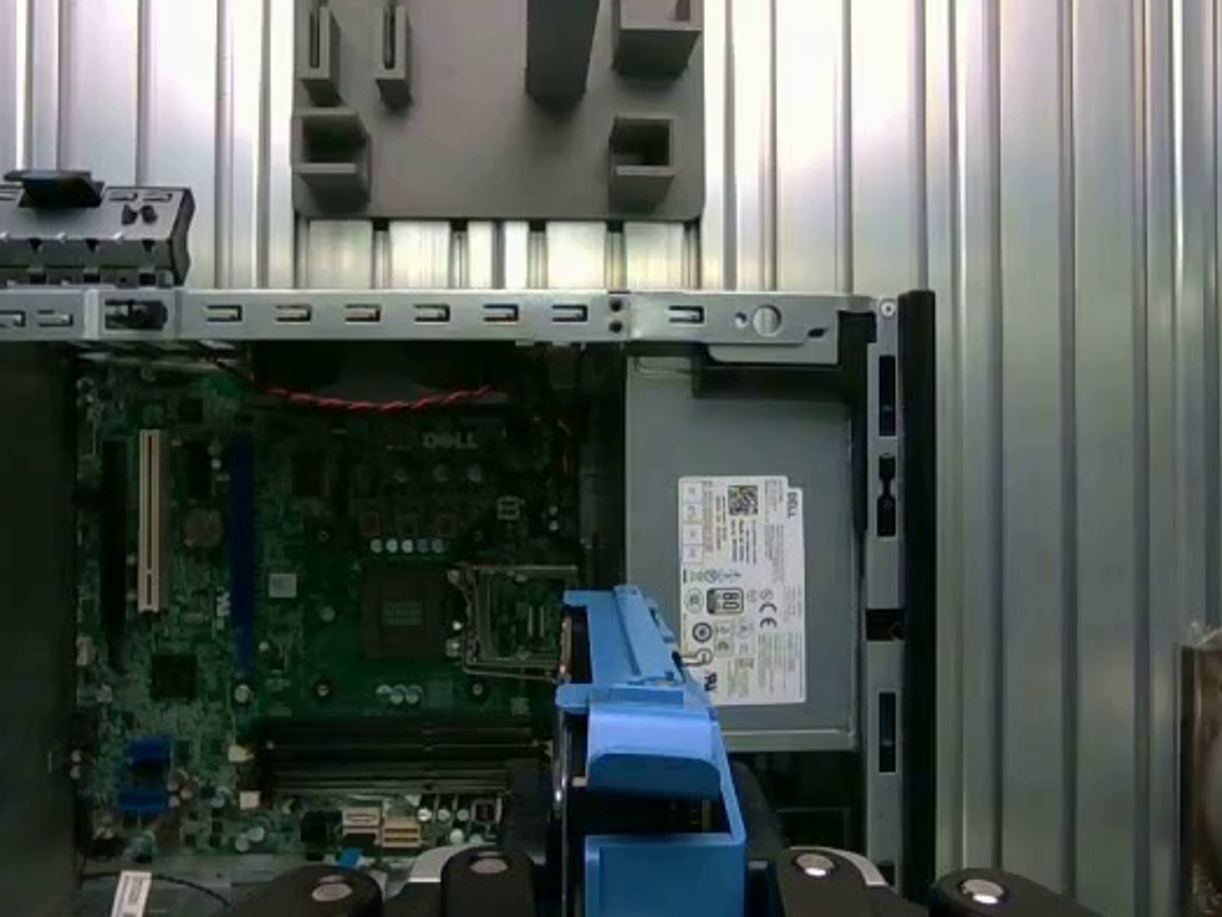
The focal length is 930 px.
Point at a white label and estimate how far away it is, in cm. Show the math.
Position in the image: (740, 589)
Edge pixels: (741, 477), (741, 705)
Apparent size = 705 - 477 = 228 px
Actual size ≈ 7.7 cm
Distance = focal length × actual size / apparent size = 930 × 7.7 / 228 = 31.4 cm
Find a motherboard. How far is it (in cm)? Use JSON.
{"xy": [385, 579], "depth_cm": 44.4}
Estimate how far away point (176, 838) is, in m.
0.441
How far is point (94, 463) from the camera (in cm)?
44.1
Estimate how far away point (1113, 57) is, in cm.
48.5
